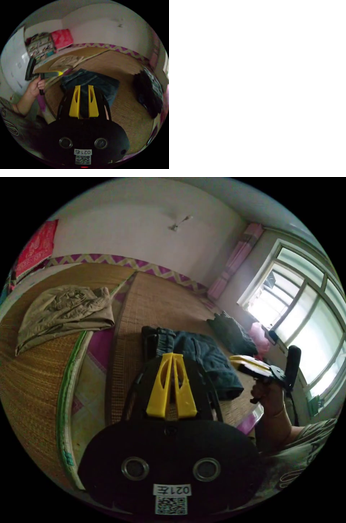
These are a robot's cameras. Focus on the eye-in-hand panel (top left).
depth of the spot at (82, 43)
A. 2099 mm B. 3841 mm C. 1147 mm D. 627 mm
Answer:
A
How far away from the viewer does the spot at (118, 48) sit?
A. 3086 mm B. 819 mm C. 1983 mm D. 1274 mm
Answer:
D
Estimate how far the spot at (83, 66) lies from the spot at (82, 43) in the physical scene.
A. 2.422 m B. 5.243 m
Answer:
A
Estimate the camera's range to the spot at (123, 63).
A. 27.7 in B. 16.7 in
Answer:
A
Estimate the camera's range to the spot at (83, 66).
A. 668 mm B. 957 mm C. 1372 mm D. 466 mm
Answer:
A
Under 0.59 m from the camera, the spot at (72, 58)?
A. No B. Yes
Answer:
A
